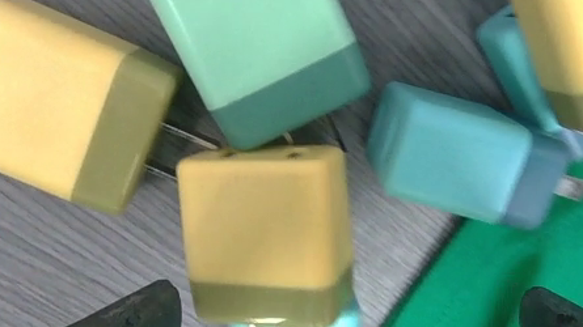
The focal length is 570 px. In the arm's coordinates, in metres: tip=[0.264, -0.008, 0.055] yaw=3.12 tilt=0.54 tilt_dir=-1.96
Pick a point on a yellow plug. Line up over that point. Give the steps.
Yellow plug: pixel (262, 196)
Spot straight below the gripper: (347, 293)
Error right in the picture ≈ -0.021 m
Error up in the picture ≈ 0.029 m
Picture right, in the arm's axes = (cos(yaw), sin(yaw)) = (cos(3.12), sin(3.12)) = (-1.000, 0.022)
Picture up, in the arm's axes = (-sin(yaw), cos(yaw)) = (-0.022, -1.000)
Move = error right × picture right + error up × picture up = -0.021 × (-1.000, 0.022) + 0.029 × (-0.022, -1.000) = (0.020, -0.029) m
Goal = tip + move = (0.264, -0.008) + (0.020, -0.029) = (0.284, -0.037) m
Length of the move = √(0.020² + (-0.029)²) = 0.035 m
Lined up before the move (within 0.02 m)? 0.035 ≥ 0.02, so no
